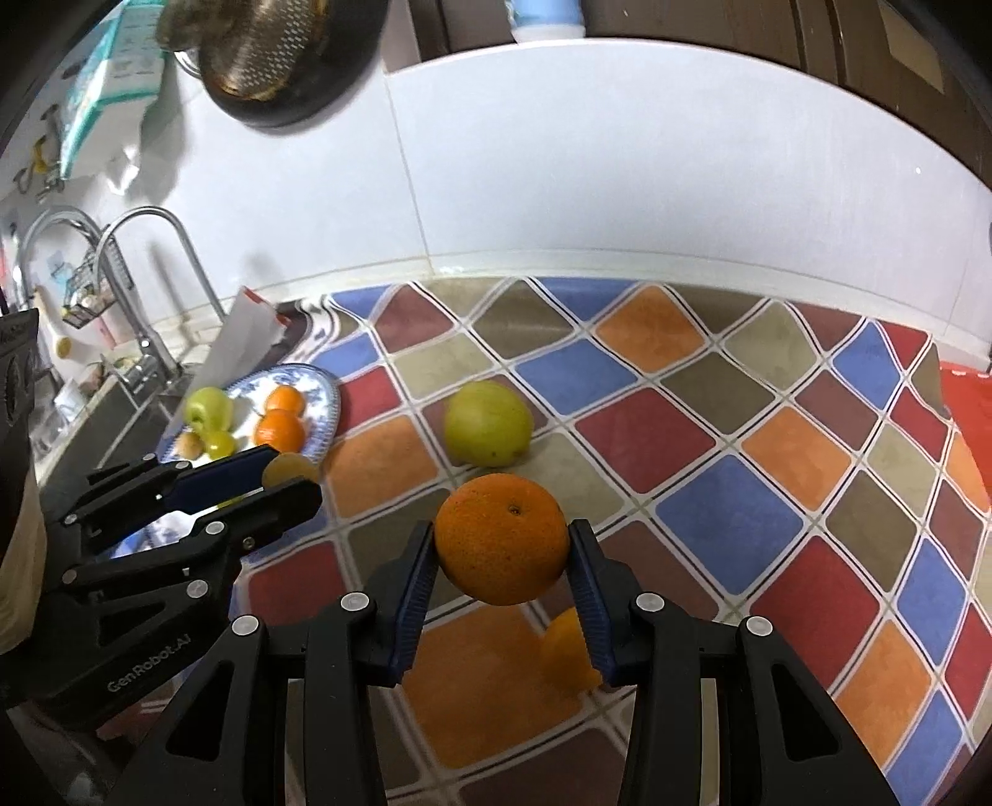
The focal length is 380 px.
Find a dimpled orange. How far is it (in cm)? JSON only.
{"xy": [501, 538], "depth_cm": 10.0}
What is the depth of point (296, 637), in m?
0.06
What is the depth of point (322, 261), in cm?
36.4
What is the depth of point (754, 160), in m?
0.19
